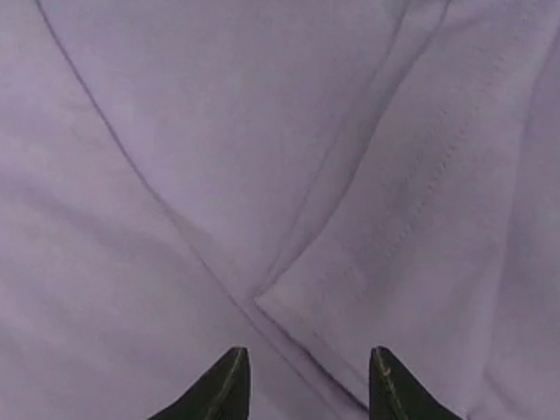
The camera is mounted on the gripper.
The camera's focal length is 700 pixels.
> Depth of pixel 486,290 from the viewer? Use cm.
Approximately 19.3 cm.
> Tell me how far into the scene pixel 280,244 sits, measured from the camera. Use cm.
Pixel 280,244 sits about 20.8 cm away.
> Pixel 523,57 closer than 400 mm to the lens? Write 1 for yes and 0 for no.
1
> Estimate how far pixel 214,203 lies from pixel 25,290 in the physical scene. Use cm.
Straight line: 7.0 cm.
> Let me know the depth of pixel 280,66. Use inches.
It's 8.2 in away.
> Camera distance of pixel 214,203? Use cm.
Somewhere near 21.3 cm.
